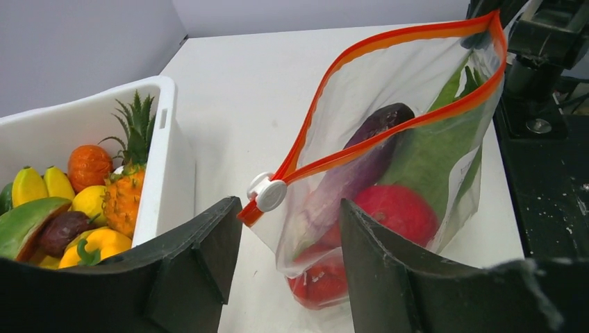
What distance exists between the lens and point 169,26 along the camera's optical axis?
80.1 cm

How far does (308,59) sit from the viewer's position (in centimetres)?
65.5

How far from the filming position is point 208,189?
0.476 m

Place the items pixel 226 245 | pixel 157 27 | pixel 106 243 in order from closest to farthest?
pixel 226 245 < pixel 106 243 < pixel 157 27

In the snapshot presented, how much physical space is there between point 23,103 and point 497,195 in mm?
740

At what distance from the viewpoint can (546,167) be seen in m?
0.395

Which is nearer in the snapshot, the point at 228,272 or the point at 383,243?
the point at 383,243

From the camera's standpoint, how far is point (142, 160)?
0.380 metres

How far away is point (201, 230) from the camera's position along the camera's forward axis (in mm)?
99

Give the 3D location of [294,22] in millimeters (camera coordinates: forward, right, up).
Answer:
(763, -12, 376)

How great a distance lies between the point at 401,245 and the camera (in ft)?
0.288

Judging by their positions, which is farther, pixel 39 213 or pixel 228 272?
pixel 39 213

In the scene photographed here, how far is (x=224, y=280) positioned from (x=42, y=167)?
523 millimetres

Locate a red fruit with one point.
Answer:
(396,208)

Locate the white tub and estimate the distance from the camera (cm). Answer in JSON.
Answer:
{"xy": [167, 149], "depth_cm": 33.0}

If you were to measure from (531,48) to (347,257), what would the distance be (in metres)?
0.432

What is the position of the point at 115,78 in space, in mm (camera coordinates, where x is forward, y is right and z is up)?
(658, -404, 203)

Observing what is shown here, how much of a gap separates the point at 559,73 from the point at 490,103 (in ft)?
1.131

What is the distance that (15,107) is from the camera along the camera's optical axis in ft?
1.605

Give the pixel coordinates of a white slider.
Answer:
[267, 193]

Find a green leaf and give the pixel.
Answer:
(434, 146)
